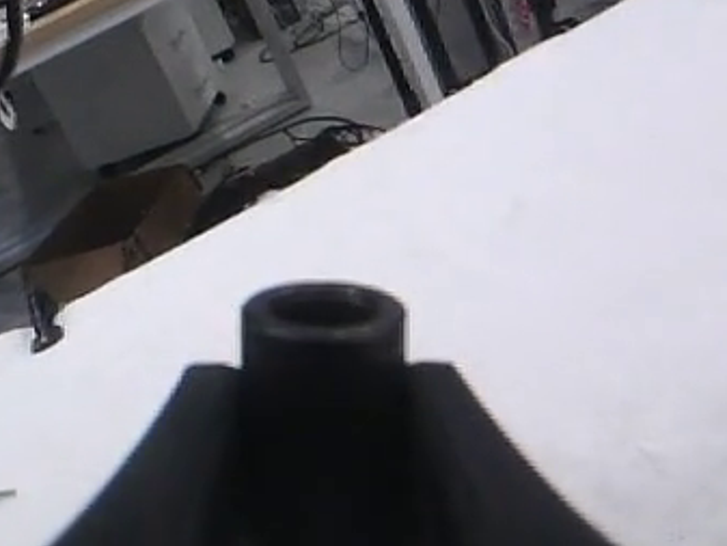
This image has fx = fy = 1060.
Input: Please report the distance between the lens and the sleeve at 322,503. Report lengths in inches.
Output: ~4.3 inches.
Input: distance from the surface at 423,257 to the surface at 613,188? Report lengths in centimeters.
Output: ~11.1 centimeters.
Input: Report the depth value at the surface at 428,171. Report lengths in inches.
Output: ~27.1 inches.
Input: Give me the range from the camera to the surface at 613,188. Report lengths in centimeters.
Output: ~58.1 centimeters.
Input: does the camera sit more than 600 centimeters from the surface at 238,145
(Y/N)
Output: N.
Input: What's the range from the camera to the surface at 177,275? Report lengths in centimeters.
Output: ~70.9 centimeters.
